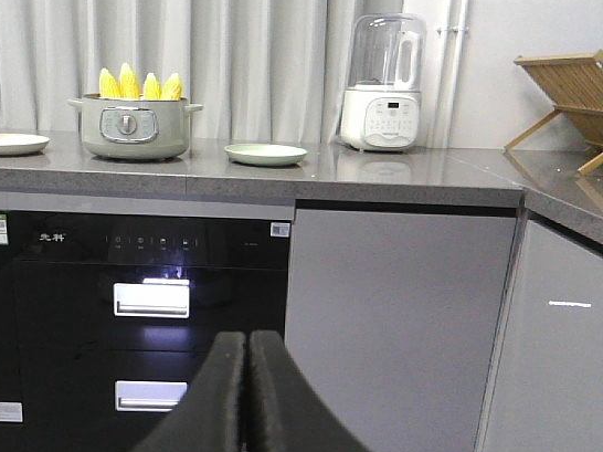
<question>If this photo were flipped left-to-right, would the corn located at [172, 91] be to the right or left of the white blender-like appliance located at [383, 96]?</question>
<answer>Right.</answer>
<question>Does nudging the corn located at [172, 91] toward the right edge of the picture mean closing in on the white blender-like appliance located at [383, 96] sideways?</question>
<answer>Yes.</answer>
<question>Should the operator aim the camera further right or left to push the pot located at [125, 129] out of the frame sooner?</question>
<answer>Right.</answer>
